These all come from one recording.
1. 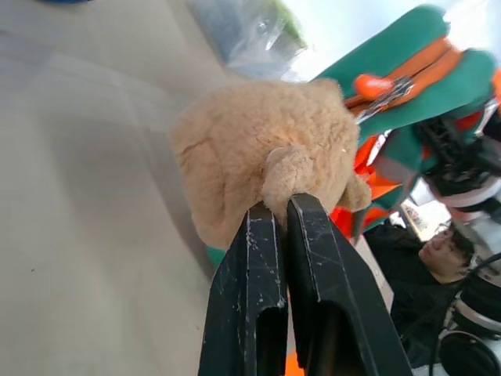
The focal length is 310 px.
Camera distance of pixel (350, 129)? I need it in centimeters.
about 13.6 cm

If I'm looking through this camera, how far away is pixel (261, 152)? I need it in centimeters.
about 10.9 cm

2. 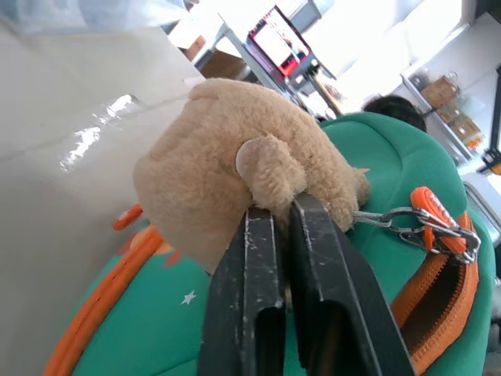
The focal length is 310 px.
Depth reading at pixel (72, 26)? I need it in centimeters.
about 38.2 cm

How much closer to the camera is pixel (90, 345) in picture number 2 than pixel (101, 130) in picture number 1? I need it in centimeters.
6.5 cm

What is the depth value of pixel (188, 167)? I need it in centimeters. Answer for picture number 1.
about 12.1 cm

